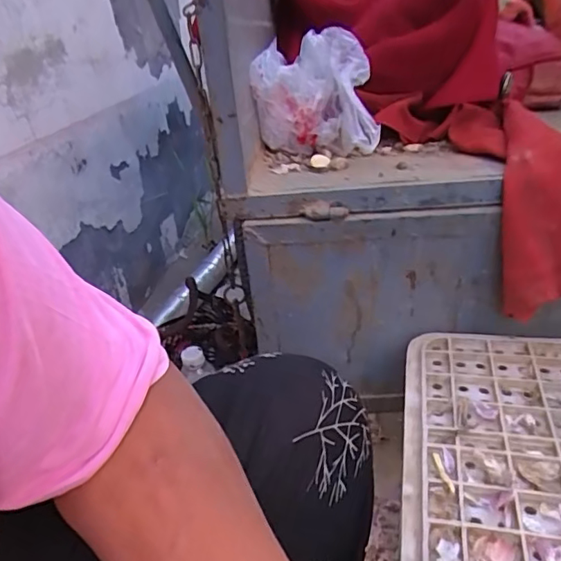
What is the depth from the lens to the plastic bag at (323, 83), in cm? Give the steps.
Edges: (249, 76), (369, 76)
True size across the line of sight ≈ 15.3 cm
Apparent size = 369 − 249 = 120 px
Focal length ≈ 530 px
Depth = focal length × true size ÷ apparent size = 530 × 15.3 ÷ 120 = 67.6 cm
